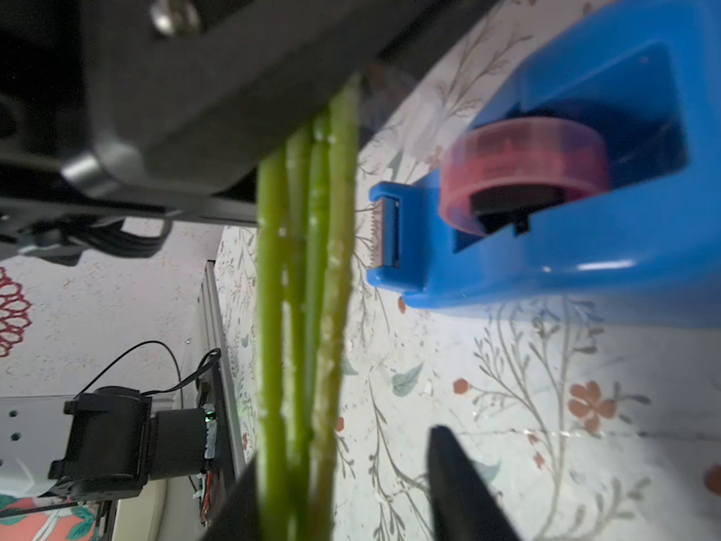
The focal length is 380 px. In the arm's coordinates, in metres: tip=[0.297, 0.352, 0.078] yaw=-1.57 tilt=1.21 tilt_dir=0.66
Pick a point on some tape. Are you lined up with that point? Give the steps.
Tape: pixel (521, 161)
Where the gripper would land if it went straight down: (521, 437)
Error right in the picture ≈ 0.051 m
Error up in the picture ≈ 0.054 m
Picture right, in the arm's axes = (cos(yaw), sin(yaw)) = (cos(-1.57), sin(-1.57)) = (0.001, -1.000)
Picture up, in the arm's axes = (-sin(yaw), cos(yaw)) = (1.000, 0.001)
Move = error right × picture right + error up × picture up = 0.051 × (0.001, -1.000) + 0.054 × (1.000, 0.001) = (0.054, -0.051) m
New position = tip + move = (0.297, 0.352) + (0.054, -0.051) = (0.351, 0.301) m
Length of the move = √(0.054² + (-0.051)²) = 0.074 m
Lined up (within 0.02 m)? 0.074 ≥ 0.02, so no
